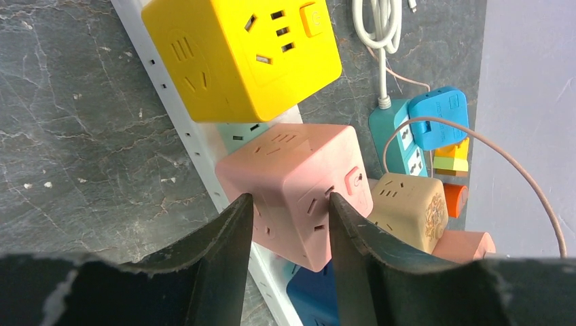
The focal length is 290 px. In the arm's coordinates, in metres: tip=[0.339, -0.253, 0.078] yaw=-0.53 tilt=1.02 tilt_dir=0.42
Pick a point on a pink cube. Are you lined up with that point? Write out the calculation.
Pink cube: pixel (299, 183)
Where the gripper would land if lowered straight down: (288, 200)
Offset right in the image ≈ -0.006 m (measured in the arm's xy plane; from this camera angle, the point appears right of the landing spot)
Offset up in the image ≈ 0.012 m
Image right, in the arm's axes = (cos(yaw), sin(yaw)) = (cos(-0.53), sin(-0.53)) = (0.863, -0.506)
Image up, in the arm's axes = (-sin(yaw), cos(yaw)) = (0.506, 0.863)
Move = offset right × image right + offset up × image up = -0.006 × (0.863, -0.506) + 0.012 × (0.506, 0.863) = (0.001, 0.013) m
Target = tip + move = (0.339, -0.253) + (0.001, 0.013) = (0.340, -0.240) m
Distance to move = √(0.001² + 0.013²) = 0.013 m
Lined up (within 0.02 m)? 0.013 < 0.02, so yes
